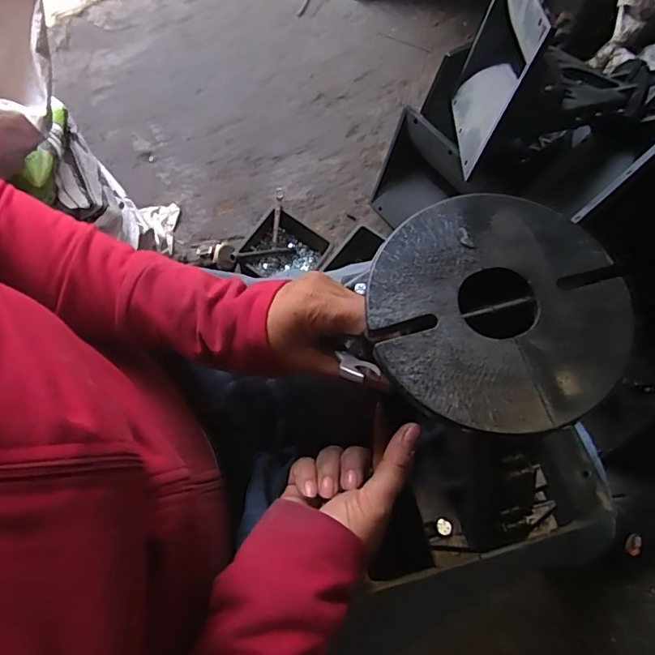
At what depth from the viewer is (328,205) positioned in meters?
1.034

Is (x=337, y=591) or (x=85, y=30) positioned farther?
(x=85, y=30)

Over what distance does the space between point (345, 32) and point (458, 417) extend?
1239 millimetres

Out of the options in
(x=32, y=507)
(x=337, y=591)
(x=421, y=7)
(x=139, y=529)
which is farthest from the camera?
(x=421, y=7)

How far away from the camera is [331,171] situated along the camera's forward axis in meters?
1.062

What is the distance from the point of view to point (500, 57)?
81.8cm

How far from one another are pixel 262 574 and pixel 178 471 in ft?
0.255

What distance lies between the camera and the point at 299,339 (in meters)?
0.319

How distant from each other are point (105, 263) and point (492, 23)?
0.755 m

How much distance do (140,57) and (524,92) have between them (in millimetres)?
865

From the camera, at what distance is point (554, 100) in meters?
0.693

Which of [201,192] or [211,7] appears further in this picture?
[211,7]

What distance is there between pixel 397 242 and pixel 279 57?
43.11 inches

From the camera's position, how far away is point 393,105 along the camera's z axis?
1.129 metres

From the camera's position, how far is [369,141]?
1.095 metres

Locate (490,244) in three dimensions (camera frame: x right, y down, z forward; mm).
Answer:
(78, -40, 240)

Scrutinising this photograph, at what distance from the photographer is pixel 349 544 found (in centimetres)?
30.1

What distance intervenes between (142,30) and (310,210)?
0.620m

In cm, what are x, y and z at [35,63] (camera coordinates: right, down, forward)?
(-26.2, -23.6, 44.8)

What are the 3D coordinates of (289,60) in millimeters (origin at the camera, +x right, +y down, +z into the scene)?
(-87, -618, 1158)

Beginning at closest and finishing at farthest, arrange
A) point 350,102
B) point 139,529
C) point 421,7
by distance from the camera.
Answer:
point 139,529 → point 350,102 → point 421,7

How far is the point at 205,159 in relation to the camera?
1.037 meters
